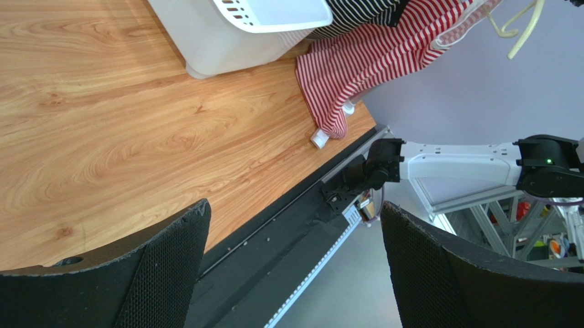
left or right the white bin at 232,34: Left.
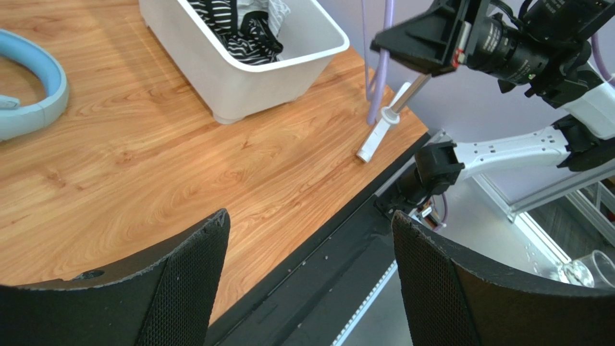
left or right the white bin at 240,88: Left.
